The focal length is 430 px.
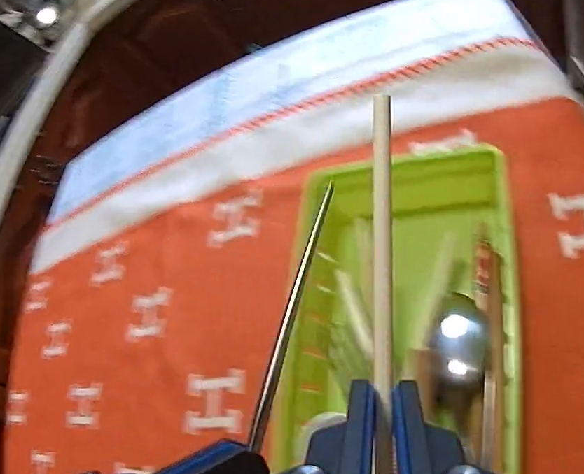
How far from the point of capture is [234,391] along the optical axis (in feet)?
0.922

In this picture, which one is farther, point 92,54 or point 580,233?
point 92,54

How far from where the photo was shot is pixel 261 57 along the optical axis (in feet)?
1.616

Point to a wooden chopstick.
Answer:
(381, 234)

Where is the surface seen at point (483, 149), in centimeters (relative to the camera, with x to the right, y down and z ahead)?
(10.5, -5.2, 22.1)

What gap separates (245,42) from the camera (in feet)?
3.233

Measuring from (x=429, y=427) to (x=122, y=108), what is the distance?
1.076 m

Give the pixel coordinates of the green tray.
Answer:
(415, 182)

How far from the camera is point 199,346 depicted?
0.316 meters

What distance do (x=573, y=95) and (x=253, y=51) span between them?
0.878 metres

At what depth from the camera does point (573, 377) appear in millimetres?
179

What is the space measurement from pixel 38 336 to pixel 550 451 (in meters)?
0.542

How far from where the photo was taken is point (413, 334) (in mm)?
236

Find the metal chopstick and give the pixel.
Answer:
[293, 311]

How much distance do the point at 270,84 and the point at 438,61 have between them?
0.612 ft

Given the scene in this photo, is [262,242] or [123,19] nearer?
[262,242]

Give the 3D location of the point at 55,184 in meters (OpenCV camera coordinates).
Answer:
(-0.473, -0.113, 0.756)

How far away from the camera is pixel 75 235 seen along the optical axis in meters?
0.514

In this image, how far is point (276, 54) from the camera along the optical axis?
480mm

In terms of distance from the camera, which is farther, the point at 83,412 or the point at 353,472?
the point at 83,412
